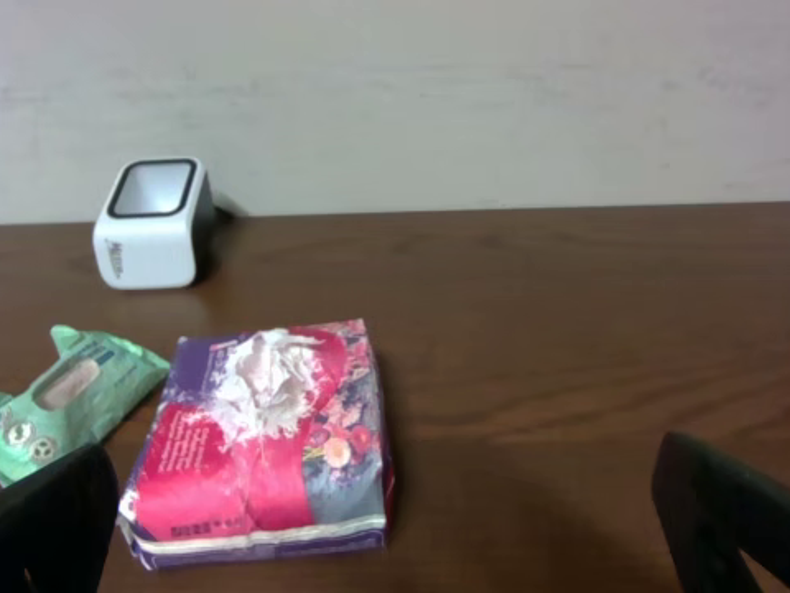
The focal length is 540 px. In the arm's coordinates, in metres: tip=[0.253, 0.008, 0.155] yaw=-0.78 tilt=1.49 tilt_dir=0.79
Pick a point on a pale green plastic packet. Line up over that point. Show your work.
Pale green plastic packet: at (23, 429)
Where the gripper would land: below the picture
Gap right in the picture ≈ -0.198 m
Gap up in the picture ≈ 0.146 m
Picture right, in the arm's axes = (cos(yaw), sin(yaw)) = (cos(-0.78), sin(-0.78)) = (0.711, -0.703)
Picture up, in the arm's axes = (-sin(yaw), cos(yaw)) = (0.703, 0.711)
Move = gap right * picture right + gap up * picture up = -0.198 * (0.711, -0.703) + 0.146 * (0.703, 0.711) = (-0.038, 0.243) m
Target = tip + move = (0.253, 0.008) + (-0.038, 0.243) = (0.215, 0.251) m
Length of the move = sqrt((-0.038)^2 + 0.243^2) = 0.246 m
Lined up before the move (within 0.02 m)? 0.246 >= 0.02, so no
